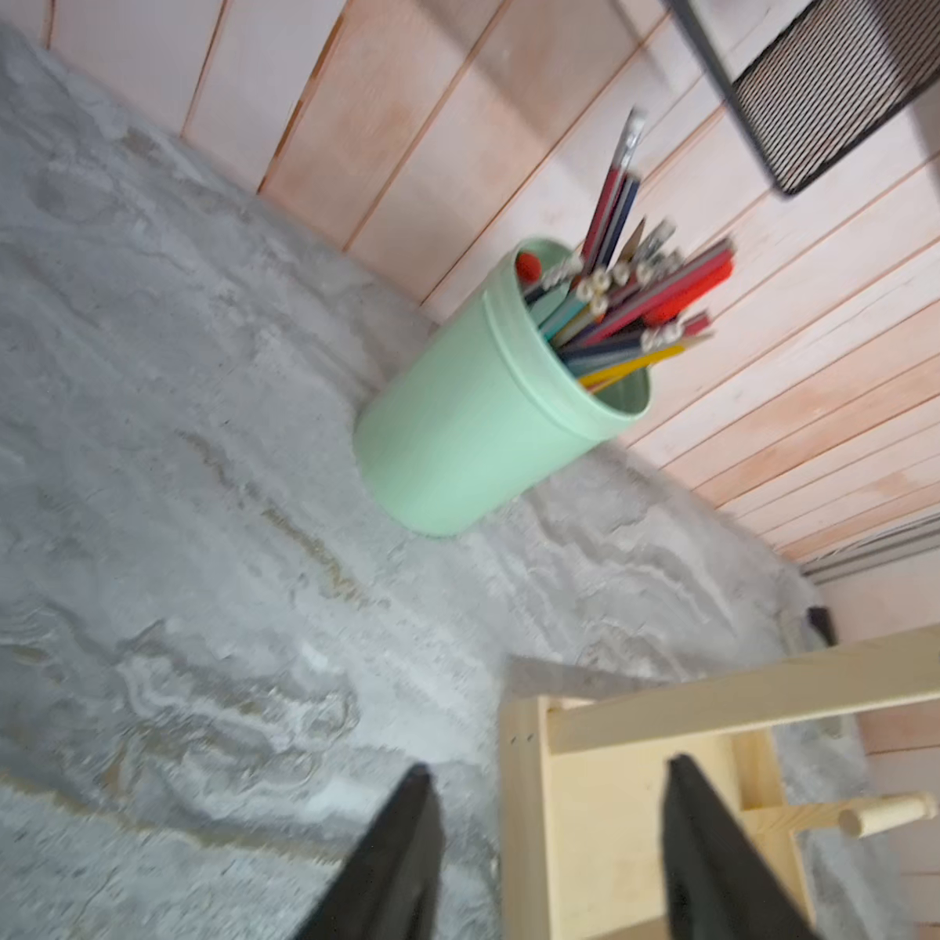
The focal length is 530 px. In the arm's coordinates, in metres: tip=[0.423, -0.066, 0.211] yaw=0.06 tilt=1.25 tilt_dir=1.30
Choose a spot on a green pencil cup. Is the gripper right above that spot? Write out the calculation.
Green pencil cup: pixel (486, 416)
Spot straight below the gripper: (206, 846)
Gap right in the image ~ 0.037 m
Gap up in the image ~ 0.163 m
Image right, in the arm's axes = (cos(yaw), sin(yaw)) = (cos(0.06), sin(0.06)) = (0.998, 0.060)
Image up, in the arm's axes = (-sin(yaw), cos(yaw)) = (-0.060, 0.998)
Move = gap right * image right + gap up * image up = 0.037 * (0.998, 0.060) + 0.163 * (-0.060, 0.998) = (0.027, 0.165) m
Goal = tip + move = (0.423, -0.066) + (0.027, 0.165) = (0.450, 0.099) m
Length of the move = sqrt(0.027**2 + 0.165**2) = 0.167 m
Lined up (within 0.02 m)? 0.167 >= 0.02, so no
